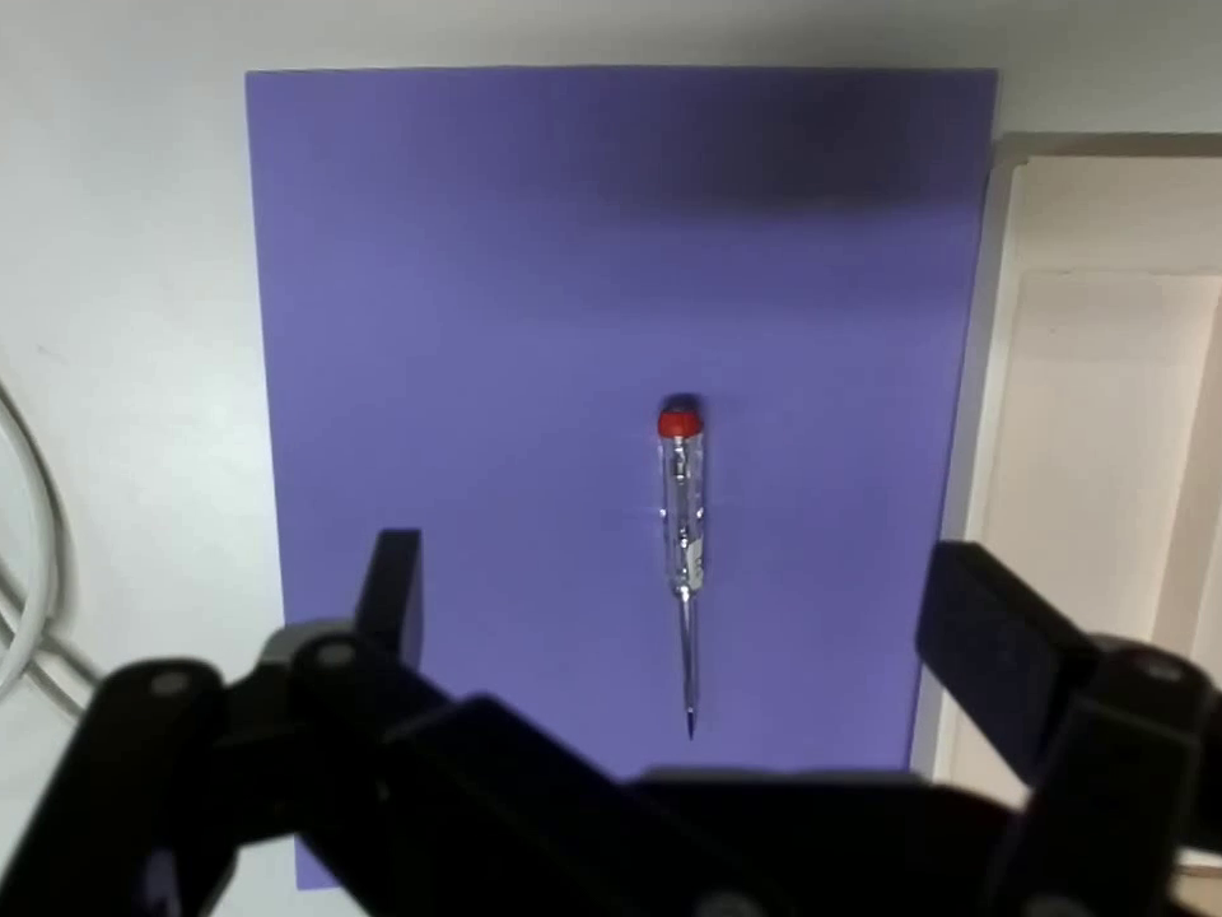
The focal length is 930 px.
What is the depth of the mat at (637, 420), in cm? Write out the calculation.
Physical size ≈ 25.7 cm
Endpoints: (270, 420), (954, 420)
Size in the image = 954 − 270 = 684 px
Depth = focal length × physical size / size in the image = 930 × 25.7 / 684 = 34.9 cm
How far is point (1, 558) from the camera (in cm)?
37.9
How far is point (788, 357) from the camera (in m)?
0.344
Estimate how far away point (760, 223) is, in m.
0.332
